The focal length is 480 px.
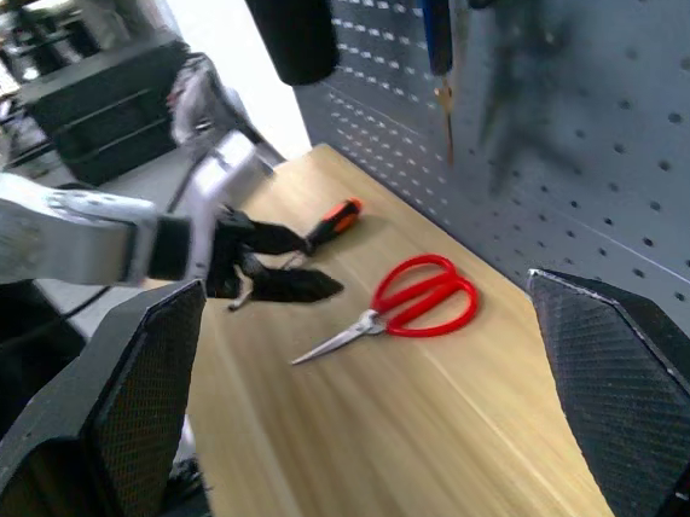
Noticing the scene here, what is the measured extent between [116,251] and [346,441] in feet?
0.682

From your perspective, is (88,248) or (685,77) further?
(88,248)

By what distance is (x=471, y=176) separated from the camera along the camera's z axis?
0.412 meters

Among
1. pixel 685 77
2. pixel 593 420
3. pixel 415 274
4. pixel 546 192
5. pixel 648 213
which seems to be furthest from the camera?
pixel 415 274

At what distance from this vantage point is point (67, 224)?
11.30 inches

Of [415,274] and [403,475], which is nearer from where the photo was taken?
[403,475]

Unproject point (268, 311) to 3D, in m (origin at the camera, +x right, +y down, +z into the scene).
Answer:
(-0.074, 0.051, 0.460)

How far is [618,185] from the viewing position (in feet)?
0.900

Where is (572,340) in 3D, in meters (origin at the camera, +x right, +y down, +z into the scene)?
(0.042, 0.015, 0.089)

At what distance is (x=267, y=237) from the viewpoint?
0.420 metres

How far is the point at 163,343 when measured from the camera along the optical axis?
7.7 centimetres

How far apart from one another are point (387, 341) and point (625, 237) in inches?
7.41

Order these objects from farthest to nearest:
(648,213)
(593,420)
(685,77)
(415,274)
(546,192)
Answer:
(415,274) → (546,192) → (648,213) → (685,77) → (593,420)

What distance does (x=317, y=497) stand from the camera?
1.047 ft

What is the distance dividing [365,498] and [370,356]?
4.36 inches

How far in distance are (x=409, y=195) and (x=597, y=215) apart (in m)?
0.259

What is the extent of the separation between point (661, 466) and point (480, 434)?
0.893 feet

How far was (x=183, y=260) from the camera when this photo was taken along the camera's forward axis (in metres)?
0.343

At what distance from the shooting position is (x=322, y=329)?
0.425m

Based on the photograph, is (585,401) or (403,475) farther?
(403,475)

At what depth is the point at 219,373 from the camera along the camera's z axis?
42.2 centimetres

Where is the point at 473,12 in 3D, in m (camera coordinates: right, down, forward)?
(0.078, -0.151, 0.294)

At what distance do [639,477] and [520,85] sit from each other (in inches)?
10.70
